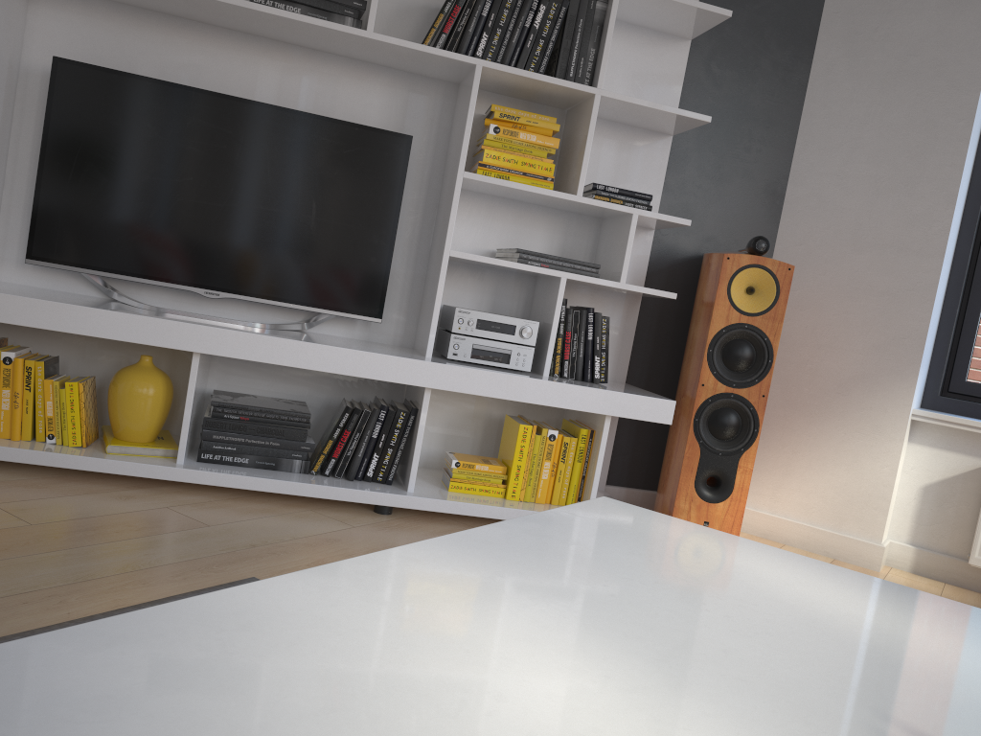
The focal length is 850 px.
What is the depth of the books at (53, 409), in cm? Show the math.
Edges: (56, 375), (48, 443)
Real size ~ 20.4 cm
Size in pixels = sqrt((56 - 48)**2 + (443 - 375)**2) = 68 px
Depth = focal length * real size / size in pixels = 850 * 20.4 / 68 = 255.0 cm
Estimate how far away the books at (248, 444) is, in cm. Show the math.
Edges: (200, 433), (309, 457)
Real size ~ 35.6 cm
Size in pixels = sqrt((309 - 200)**2 + (457 - 433)**2) = 112 px
Depth = focal length * real size / size in pixels = 850 * 35.6 / 112 = 270.2 cm
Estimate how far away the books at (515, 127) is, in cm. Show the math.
Edges: (484, 120), (553, 133)
Real size ~ 24.1 cm
Size in pixels = sqrt((553 - 484)**2 + (133 - 120)**2) = 70 px
Depth = focal length * real size / size in pixels = 850 * 24.1 / 70 = 292.6 cm
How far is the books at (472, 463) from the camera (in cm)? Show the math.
Edges: (445, 459), (506, 467)
Real size ~ 20.8 cm
Size in pixels = sqrt((506 - 445)**2 + (467 - 459)**2) = 62 px
Depth = focal length * real size / size in pixels = 850 * 20.8 / 62 = 285.2 cm
